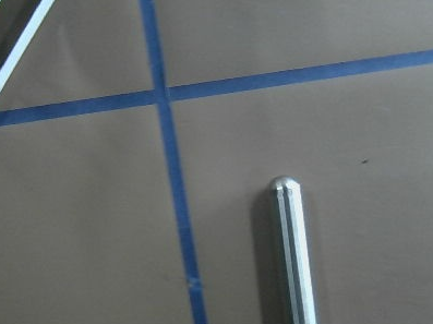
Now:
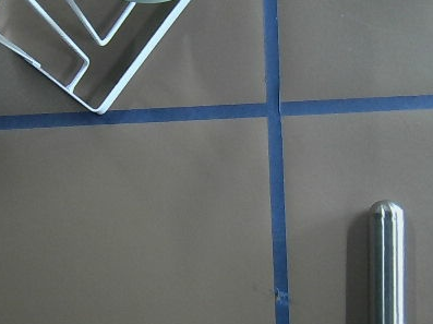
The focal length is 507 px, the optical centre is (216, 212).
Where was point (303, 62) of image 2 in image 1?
[186, 45]
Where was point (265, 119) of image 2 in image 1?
[154, 106]
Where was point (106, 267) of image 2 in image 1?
[8, 276]
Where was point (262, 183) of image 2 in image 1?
[159, 172]
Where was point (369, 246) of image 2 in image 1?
[272, 222]
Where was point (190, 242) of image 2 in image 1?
[93, 240]
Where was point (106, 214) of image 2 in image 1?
[1, 221]
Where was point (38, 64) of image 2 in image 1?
out of view
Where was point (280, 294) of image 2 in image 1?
[192, 280]
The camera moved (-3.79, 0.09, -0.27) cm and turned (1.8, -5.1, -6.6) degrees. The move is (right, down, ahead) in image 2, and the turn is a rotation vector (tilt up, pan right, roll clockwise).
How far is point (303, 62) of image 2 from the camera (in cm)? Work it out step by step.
Same point in image 1: (186, 45)
Lens distortion: small
With the camera's turn undone = (186, 45) rotated by (-1.8, 5.1, 6.6) degrees = (249, 63)
Shift in x = 249 - 303 = -54 px
Pixels from centre = 249 - 216 = 33 px
Depth = (focal length * move right - pixels from centre * move ahead) / shift = (507 * (-3.79) - 33 * (-0.27)) / (-54) = (-1921.53 - (-8.91)) / (-54) = -1912.62 / (-54) = 35.4 cm
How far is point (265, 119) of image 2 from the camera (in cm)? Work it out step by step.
Same point in image 1: (154, 106)
Lens distortion: small
With the camera's turn undone = (154, 106) rotated by (-1.8, 5.1, 6.6) degrees = (211, 119)
Shift in x = 211 - 265 = -54 px
Pixels from centre = 211 - 216 = -5 px
Depth = (focal length * move right - pixels from centre * move ahead) / shift = (507 * (-3.79) - (-5) * (-0.27)) / (-54) = (-1921.53 - 1.35) / (-54) = -1922.88 / (-54) = 35.6 cm
